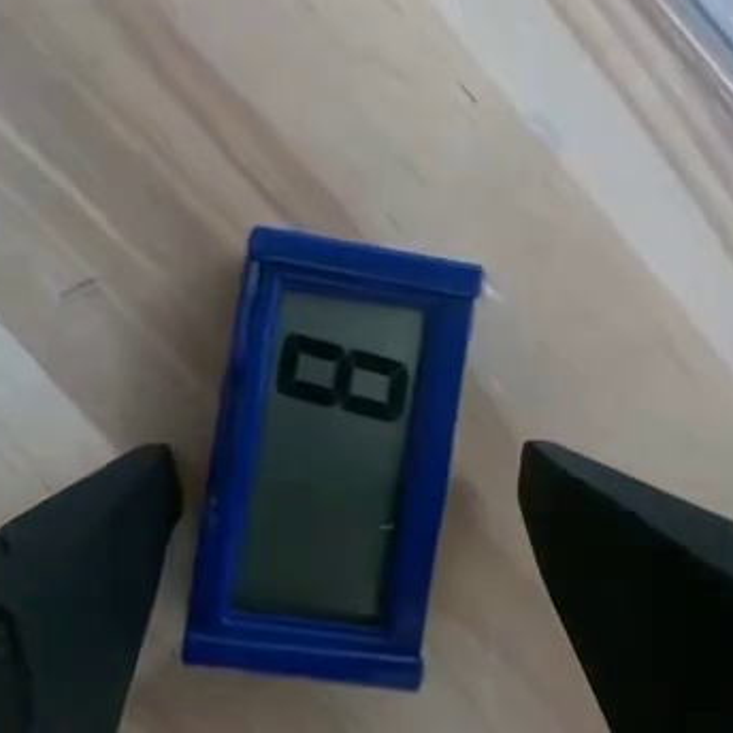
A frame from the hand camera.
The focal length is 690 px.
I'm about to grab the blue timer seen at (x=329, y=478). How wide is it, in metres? roughly 0.033 metres
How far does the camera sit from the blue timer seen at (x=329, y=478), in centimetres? roughly 9.5 centimetres
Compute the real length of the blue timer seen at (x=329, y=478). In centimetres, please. roughly 5.8 centimetres
